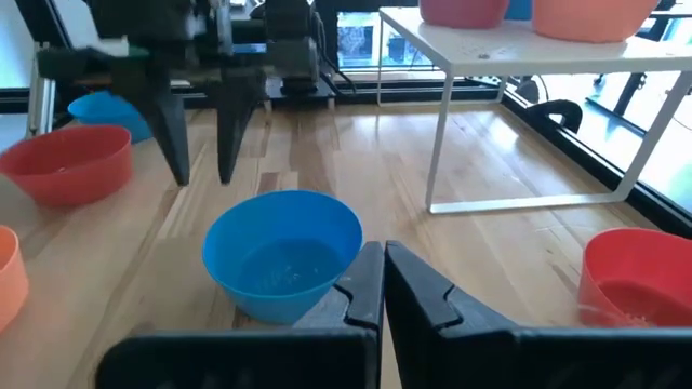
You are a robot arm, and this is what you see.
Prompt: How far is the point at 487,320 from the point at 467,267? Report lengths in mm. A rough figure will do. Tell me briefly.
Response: approx 256 millimetres

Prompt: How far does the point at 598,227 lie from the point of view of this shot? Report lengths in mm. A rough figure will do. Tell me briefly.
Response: Estimated at 349 millimetres.

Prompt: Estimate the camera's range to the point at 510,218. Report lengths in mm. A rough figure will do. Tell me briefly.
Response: Estimated at 359 millimetres.

